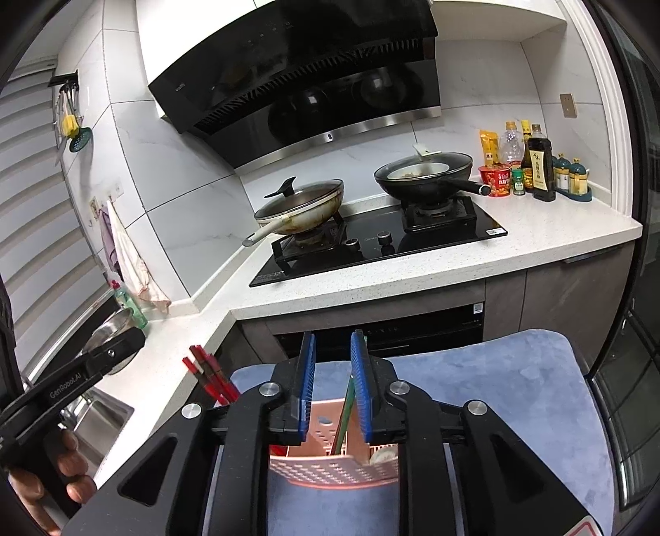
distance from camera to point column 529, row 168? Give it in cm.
65.7
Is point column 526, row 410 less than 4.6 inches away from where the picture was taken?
no
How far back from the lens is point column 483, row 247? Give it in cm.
53.7
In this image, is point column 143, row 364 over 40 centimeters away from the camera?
yes
